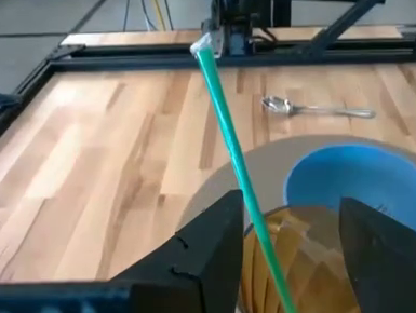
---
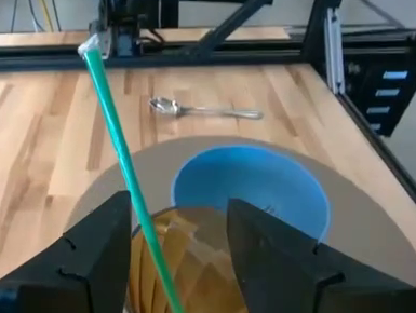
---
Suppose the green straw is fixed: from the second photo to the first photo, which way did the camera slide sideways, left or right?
left

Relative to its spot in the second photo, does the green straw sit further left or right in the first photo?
right

